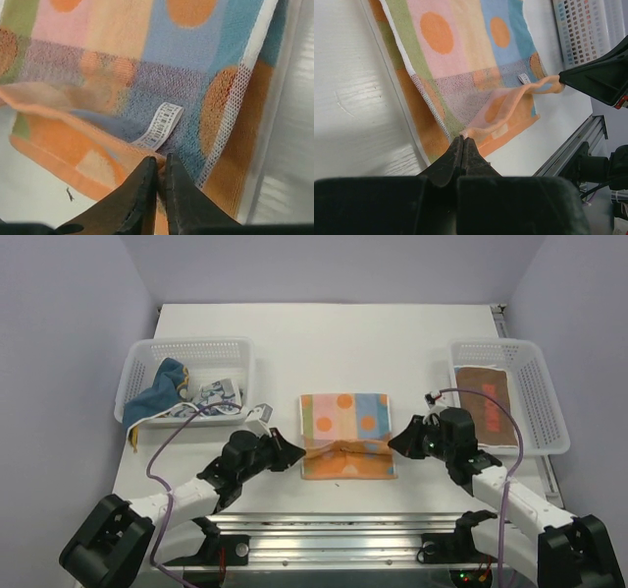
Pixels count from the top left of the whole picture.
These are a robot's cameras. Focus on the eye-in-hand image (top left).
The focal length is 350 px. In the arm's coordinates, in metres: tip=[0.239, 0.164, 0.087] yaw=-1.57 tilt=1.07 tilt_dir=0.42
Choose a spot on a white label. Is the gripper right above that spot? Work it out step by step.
White label: pixel (157, 125)
Where the gripper would land: (210, 158)
Offset right in the image ≈ -0.036 m
Offset up in the image ≈ 0.018 m
Image right, in the arm's axes = (cos(yaw), sin(yaw)) = (cos(-1.57), sin(-1.57)) = (0.001, -1.000)
Image up, in the arm's axes = (-sin(yaw), cos(yaw)) = (1.000, 0.001)
Move = offset right × image right + offset up × image up = -0.036 × (0.001, -1.000) + 0.018 × (1.000, 0.001) = (0.018, 0.036) m
Target = tip + move = (0.239, 0.164) + (0.018, 0.036) = (0.257, 0.200) m
Distance to move = √(0.018² + 0.036²) = 0.040 m
Lined up (within 0.02 m)? 0.040 ≥ 0.02, so no
